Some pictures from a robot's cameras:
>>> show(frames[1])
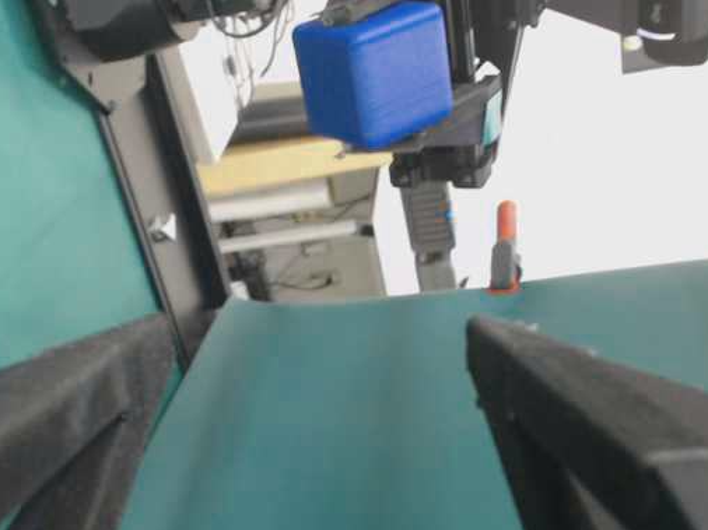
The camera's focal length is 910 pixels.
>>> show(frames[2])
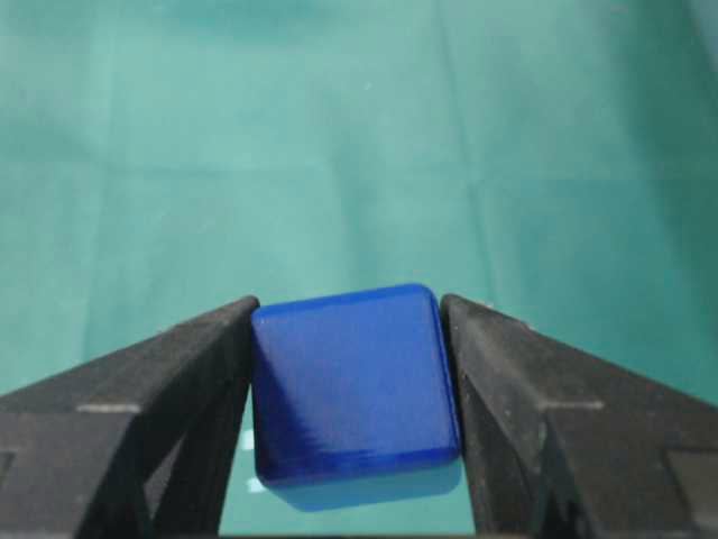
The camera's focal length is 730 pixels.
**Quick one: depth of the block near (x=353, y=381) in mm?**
141

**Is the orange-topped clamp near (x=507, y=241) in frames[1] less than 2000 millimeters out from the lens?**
yes

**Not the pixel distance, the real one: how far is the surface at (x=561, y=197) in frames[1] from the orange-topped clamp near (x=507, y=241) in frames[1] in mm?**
1326

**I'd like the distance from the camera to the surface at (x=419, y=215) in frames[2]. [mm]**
456

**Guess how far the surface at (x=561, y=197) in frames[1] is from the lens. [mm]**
2196

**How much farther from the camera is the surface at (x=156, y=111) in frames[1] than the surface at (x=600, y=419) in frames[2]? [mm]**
759

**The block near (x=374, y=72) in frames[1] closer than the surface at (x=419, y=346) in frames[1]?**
yes

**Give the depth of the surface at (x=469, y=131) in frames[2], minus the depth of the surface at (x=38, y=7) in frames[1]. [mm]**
-157

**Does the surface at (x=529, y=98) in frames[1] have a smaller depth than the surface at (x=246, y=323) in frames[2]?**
no

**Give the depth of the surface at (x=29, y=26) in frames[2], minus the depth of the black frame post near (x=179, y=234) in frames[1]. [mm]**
-402

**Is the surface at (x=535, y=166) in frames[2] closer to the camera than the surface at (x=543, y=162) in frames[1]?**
yes

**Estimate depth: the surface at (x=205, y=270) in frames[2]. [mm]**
420

